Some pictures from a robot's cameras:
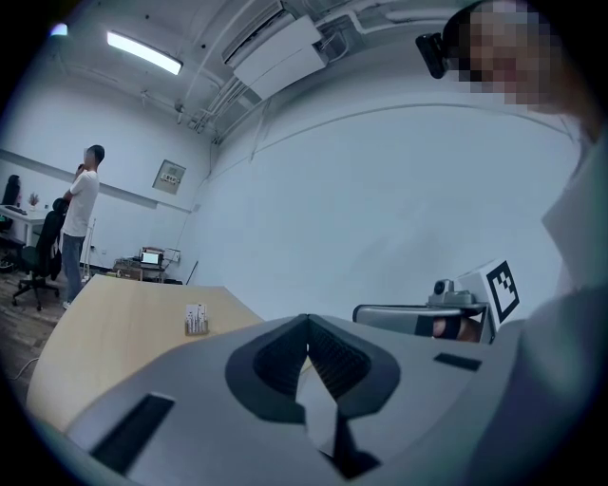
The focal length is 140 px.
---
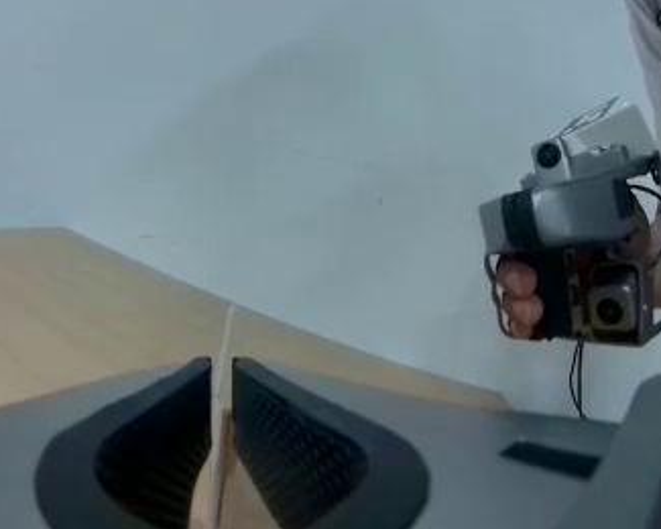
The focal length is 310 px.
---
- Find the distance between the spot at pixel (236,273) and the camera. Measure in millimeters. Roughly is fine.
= 557
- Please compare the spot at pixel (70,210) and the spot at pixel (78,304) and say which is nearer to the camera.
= spot at pixel (78,304)
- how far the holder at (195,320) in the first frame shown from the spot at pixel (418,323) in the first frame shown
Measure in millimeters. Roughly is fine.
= 725
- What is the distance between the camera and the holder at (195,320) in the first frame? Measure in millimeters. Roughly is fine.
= 480
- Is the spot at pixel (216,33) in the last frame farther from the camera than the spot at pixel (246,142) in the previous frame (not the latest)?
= no
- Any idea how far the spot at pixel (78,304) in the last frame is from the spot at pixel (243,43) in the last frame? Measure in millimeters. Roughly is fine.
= 552
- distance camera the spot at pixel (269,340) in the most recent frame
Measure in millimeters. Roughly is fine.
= 476
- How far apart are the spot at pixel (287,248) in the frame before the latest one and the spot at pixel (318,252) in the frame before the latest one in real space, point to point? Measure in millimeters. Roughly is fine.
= 206
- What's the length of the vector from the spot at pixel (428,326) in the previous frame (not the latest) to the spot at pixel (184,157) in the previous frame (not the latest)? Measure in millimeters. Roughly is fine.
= 3481
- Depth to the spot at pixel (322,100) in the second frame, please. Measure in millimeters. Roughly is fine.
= 503
